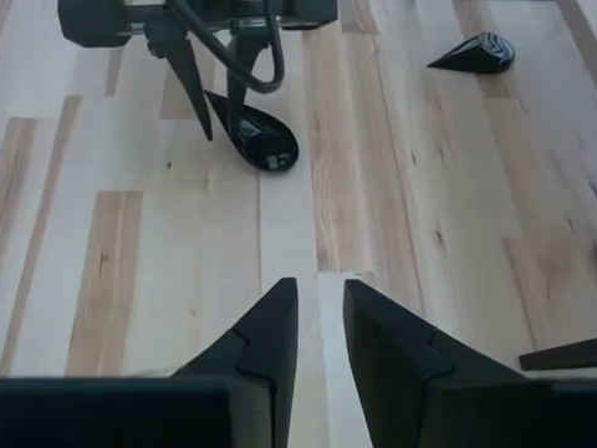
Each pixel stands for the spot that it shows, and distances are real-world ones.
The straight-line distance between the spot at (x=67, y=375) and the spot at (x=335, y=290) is 19.6 cm.
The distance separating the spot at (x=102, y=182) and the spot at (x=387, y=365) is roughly 31.5 cm.
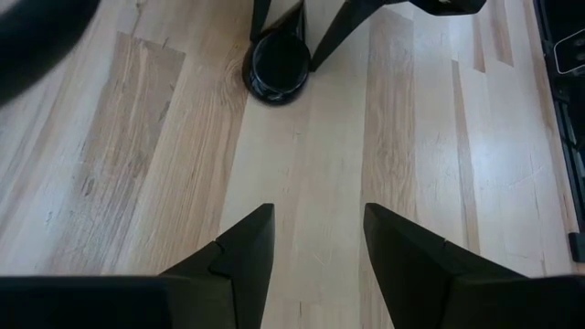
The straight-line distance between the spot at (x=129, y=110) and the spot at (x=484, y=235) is 26.5 cm.
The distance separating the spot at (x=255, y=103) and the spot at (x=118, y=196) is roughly 9.7 cm.
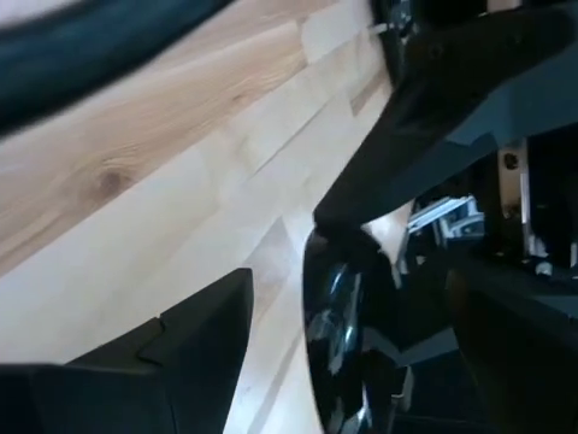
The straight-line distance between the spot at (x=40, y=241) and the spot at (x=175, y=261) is 7.2 cm.
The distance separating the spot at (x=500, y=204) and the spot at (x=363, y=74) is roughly 44.9 cm.
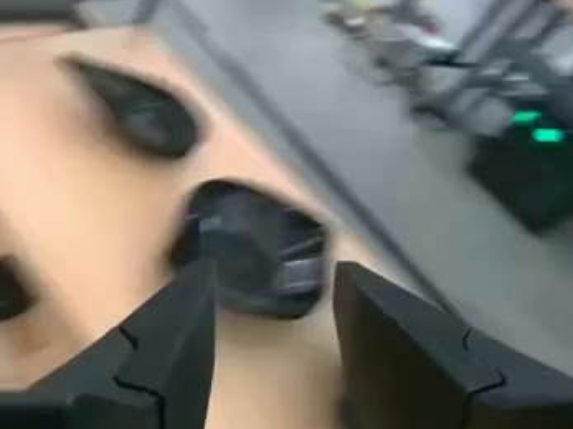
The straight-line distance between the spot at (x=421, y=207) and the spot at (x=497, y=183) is 61.8 cm.
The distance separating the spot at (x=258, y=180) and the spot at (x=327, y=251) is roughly 8.0 cm.
